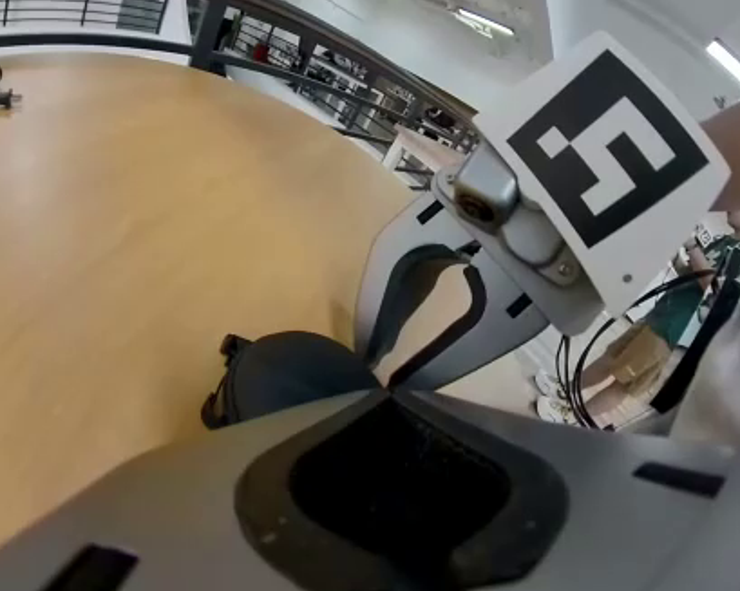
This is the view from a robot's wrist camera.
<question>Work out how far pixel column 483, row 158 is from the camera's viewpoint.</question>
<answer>The camera is separated from pixel column 483, row 158 by 0.098 m.</answer>
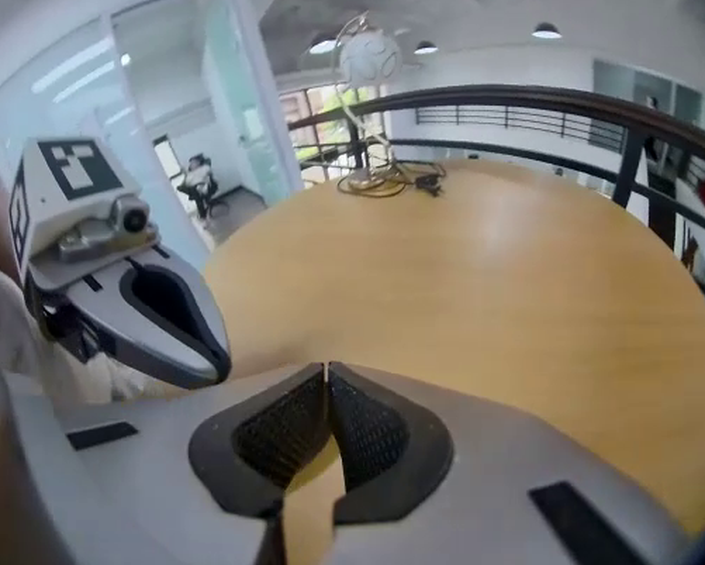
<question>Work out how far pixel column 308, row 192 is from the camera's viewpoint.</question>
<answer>The camera is separated from pixel column 308, row 192 by 0.593 m.</answer>
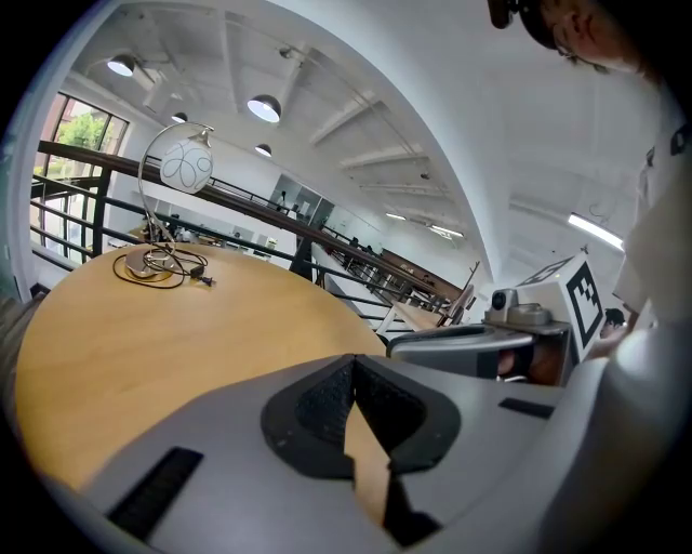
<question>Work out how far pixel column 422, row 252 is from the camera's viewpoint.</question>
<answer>The camera is separated from pixel column 422, row 252 by 5.782 m.</answer>
